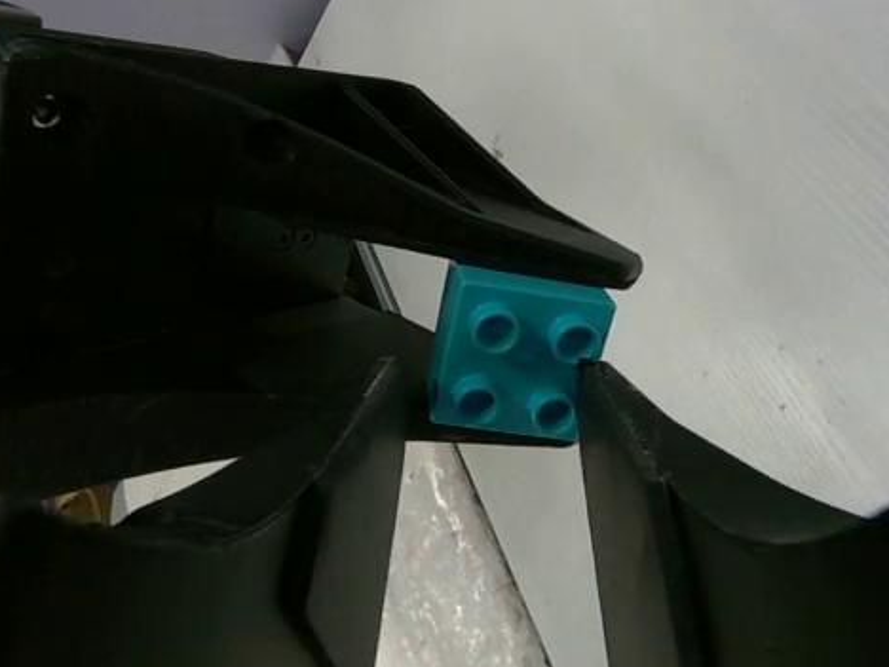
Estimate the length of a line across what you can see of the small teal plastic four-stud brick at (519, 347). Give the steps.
Real size ≈ 3.3 cm
Edge pixels: (505, 433), (532, 278)
Size in the image = √((532 - 505)² + (433 - 278)²) = 157 px
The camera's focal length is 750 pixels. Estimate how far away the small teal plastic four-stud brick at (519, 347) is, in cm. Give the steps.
Depth = focal length · real size / size in the image = 750 · 3.3 / 157 = 15.8 cm
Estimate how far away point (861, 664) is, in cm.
3.9
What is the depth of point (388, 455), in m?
0.122
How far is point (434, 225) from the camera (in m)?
0.144
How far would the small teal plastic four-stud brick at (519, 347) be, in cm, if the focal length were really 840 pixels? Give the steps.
Depth = focal length · real size / size in the image = 840 · 3.3 / 157 = 17.7 cm
